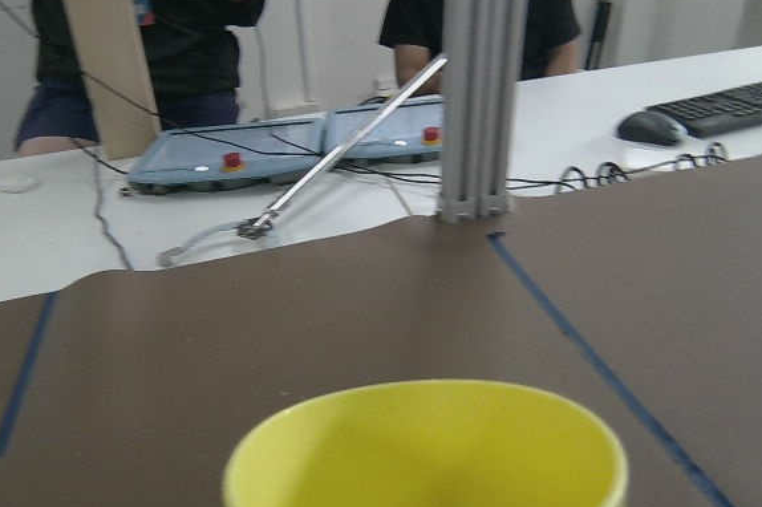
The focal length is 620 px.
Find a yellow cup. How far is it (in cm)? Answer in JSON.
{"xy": [421, 467], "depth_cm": 14.6}
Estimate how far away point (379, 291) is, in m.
0.529
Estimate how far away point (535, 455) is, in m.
0.136
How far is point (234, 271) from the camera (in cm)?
57.2
